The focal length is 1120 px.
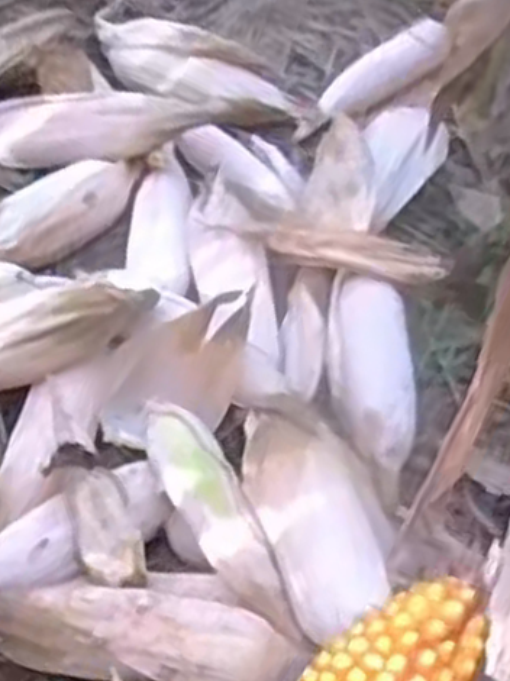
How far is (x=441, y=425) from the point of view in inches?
43.03

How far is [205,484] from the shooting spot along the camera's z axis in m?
0.90

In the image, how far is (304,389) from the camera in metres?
1.06

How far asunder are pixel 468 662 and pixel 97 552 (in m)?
0.58

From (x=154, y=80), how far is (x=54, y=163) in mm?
178

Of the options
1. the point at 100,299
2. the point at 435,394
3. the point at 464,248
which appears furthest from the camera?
the point at 464,248

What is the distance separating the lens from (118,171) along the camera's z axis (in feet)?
3.88

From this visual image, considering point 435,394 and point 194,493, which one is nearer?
point 194,493

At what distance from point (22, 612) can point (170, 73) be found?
28.05 inches

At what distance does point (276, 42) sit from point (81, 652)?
878mm

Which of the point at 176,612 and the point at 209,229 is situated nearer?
the point at 176,612

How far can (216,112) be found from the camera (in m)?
1.17

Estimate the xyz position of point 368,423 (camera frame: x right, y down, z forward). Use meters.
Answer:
(0.100, 0.075, 1.013)

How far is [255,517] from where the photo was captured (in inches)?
34.76

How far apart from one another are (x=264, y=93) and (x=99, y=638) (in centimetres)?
73.3

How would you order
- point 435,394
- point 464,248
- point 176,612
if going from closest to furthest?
point 176,612
point 435,394
point 464,248

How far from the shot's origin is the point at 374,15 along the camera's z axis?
149.6 centimetres

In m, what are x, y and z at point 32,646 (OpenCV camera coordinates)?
(-0.164, 0.227, 0.801)

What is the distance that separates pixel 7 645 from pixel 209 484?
0.21 metres

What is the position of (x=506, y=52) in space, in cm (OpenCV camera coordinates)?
(26.6, -30.6, 129.3)

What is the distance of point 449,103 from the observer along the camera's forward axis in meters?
1.35

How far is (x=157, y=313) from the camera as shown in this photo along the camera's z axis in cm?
101.4
